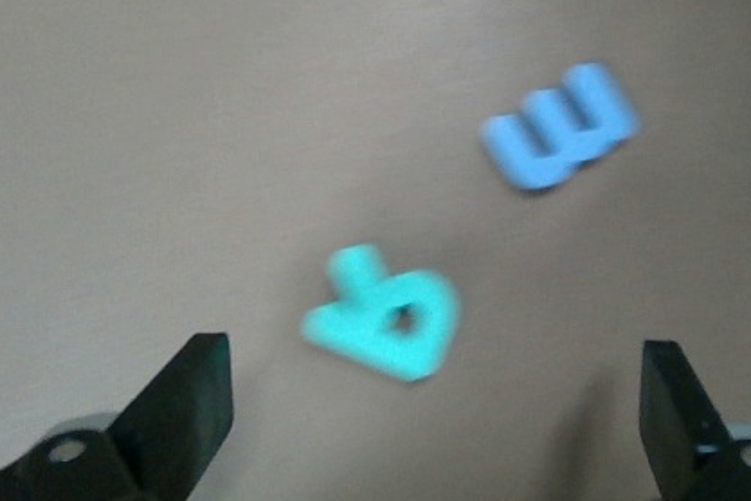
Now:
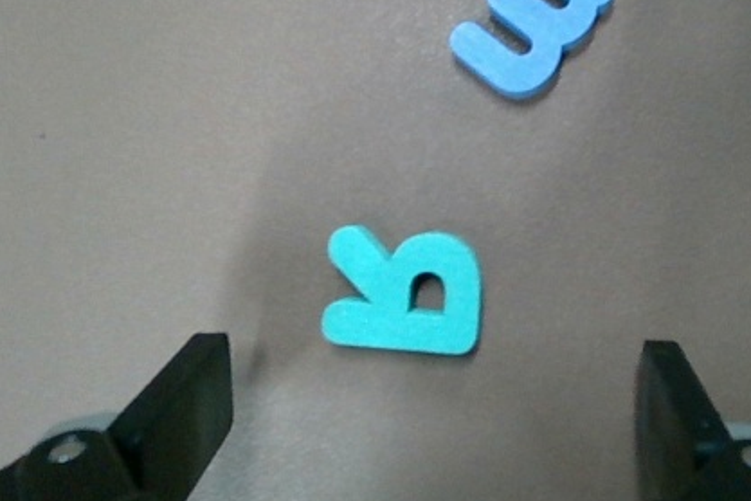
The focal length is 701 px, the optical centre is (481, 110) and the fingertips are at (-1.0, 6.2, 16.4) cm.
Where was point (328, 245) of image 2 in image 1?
[326, 262]
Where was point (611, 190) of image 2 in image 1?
[597, 263]
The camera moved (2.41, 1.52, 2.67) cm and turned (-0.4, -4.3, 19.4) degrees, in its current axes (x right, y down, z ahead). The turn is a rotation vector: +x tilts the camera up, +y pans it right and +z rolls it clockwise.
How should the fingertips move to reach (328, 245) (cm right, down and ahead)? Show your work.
Match in image 1: (326, 262)
Lens distortion: small
Corrected for the turn = (326, 262) rotated by (0.4, 4.3, -19.4) degrees = (437, 289)
Disparity in x = 437 - 328 = 109 px
Pixels from centre = 437 - 481 = -44 px
Depth = (focal length × move right - pixels from centre × move ahead) / disparity = (701 × 2.41 - (-44) × 2.67) / 109 = (1689.41 - (-117.48)) / 109 = 1806.89 / 109 = 16.6 cm
Right of the camera = (x - centre x) × depth / focal length = (328 - 481) × 16.6 / 701 = -3.6 cm
Down from the camera = (y - centre y) × depth / focal length = (245 - 110) × 16.6 / 701 = 3.2 cm
Offset = (right, down, depth) - fingertips = (-3.6, 3.2, 16.6) - (-1.0, 6.2, 16.4) = (-2.6, -3.0, 0.2) cm
If I closed now, would that point be between the fingertips? no
